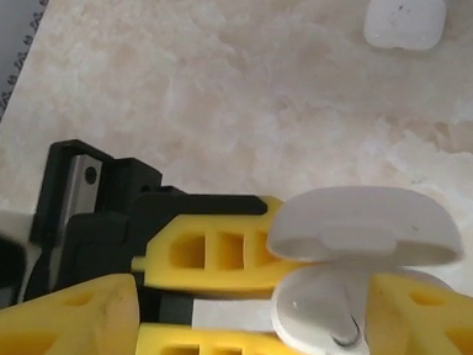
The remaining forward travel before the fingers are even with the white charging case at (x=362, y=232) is 1.6 centimeters.
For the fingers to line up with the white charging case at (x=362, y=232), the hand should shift 2.4 centimeters right.
